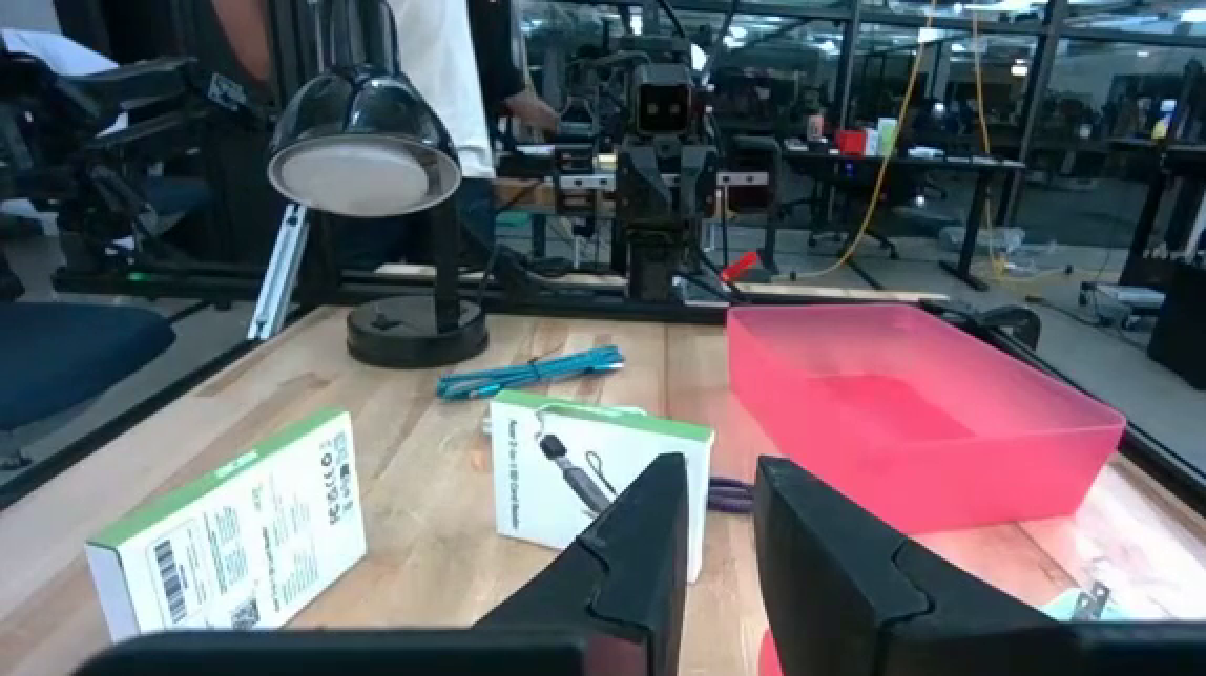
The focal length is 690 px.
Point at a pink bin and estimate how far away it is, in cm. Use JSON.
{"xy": [988, 460], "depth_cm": 39.3}
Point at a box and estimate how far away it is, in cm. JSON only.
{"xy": [217, 559], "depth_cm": 26.9}
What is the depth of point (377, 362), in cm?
59.7
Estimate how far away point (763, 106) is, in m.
4.34
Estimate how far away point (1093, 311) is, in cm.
382.7
